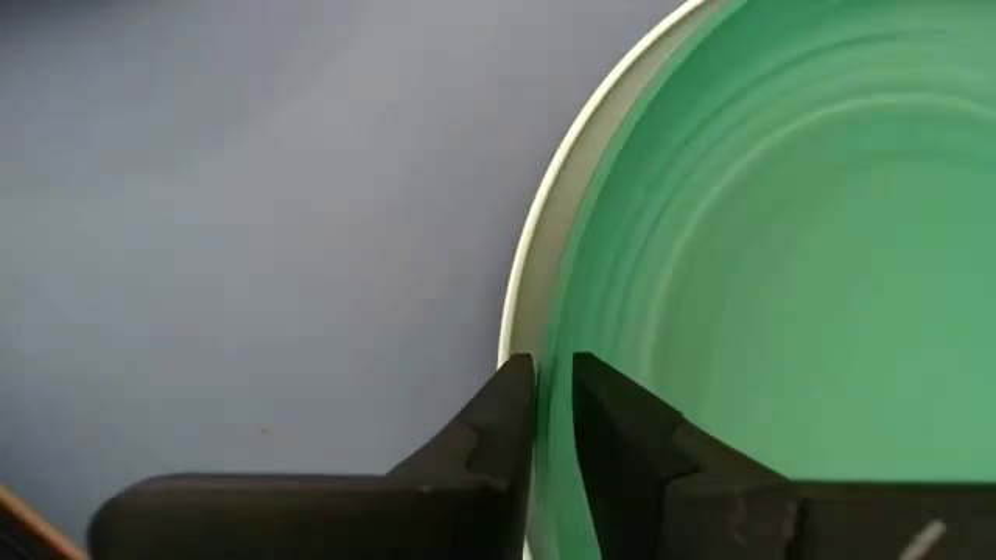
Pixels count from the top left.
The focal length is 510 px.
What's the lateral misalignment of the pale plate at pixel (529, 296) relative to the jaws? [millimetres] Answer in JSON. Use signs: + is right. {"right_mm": -4}
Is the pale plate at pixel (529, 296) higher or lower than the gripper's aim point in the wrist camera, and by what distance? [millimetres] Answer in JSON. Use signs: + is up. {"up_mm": 11}
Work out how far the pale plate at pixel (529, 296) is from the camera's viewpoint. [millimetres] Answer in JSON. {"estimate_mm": 122}
